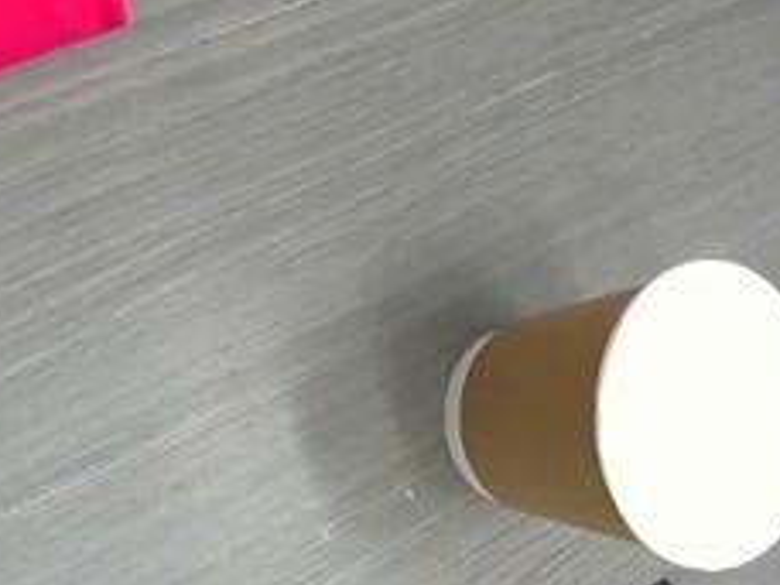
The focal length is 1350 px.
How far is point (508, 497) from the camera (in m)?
0.432
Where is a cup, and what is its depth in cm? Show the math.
Location: (651, 415)
Endpoints: (596, 299), (691, 566)
Span in pixels = sqrt((691 - 596)^2 + (566 - 299)^2) = 283 px
Physical span: about 8.0 cm
Distance = focal length * physical span / span in pixels = 1350 * 8.0 / 283 = 38.2 cm
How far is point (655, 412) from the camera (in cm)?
37.0
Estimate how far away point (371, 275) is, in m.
0.435
